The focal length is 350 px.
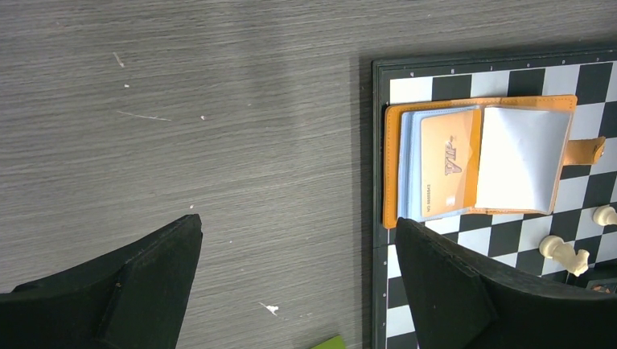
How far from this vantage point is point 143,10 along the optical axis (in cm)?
23.5

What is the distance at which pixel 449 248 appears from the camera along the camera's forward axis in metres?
0.103

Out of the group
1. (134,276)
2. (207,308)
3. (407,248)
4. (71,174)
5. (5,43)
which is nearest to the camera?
(134,276)

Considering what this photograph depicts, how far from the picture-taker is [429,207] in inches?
11.63

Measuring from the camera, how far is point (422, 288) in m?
0.116

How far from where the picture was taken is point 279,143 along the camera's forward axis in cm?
28.4

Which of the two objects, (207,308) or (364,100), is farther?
(207,308)

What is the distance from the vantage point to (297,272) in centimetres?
32.4

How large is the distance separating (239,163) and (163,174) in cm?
5.9

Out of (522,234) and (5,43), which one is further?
(522,234)

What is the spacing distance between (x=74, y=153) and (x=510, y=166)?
344 millimetres

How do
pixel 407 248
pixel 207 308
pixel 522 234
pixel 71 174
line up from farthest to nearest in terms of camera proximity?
1. pixel 522 234
2. pixel 207 308
3. pixel 71 174
4. pixel 407 248

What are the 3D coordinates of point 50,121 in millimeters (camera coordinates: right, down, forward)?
(-182, -38, 240)

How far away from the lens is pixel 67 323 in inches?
2.49

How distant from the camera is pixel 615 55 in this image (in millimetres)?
310

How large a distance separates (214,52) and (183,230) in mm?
169

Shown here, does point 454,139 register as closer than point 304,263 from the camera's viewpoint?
Yes

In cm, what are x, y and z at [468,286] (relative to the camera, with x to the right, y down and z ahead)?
(3.9, 2.7, 8.4)

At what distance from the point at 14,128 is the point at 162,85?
4.13 inches

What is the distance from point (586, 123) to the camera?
32.4 centimetres

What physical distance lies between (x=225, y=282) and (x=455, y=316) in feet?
0.831

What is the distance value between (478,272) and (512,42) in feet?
0.965

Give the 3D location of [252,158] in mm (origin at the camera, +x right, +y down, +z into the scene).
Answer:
(-46, -13, 282)
